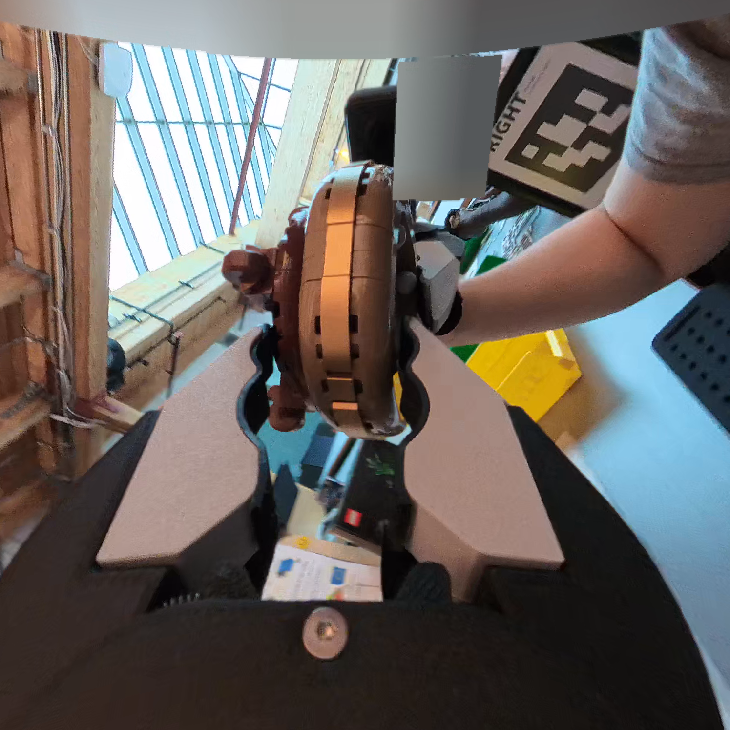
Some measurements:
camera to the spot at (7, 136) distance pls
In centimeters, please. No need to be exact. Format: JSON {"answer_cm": 218}
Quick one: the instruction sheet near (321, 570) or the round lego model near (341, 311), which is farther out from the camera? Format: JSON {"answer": "instruction sheet"}
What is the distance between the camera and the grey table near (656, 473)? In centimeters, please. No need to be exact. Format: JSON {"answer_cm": 47}
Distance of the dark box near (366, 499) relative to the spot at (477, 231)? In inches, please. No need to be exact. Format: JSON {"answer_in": 33}
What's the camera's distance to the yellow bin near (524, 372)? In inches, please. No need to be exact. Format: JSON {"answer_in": 27}
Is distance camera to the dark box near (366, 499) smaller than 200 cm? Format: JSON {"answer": true}
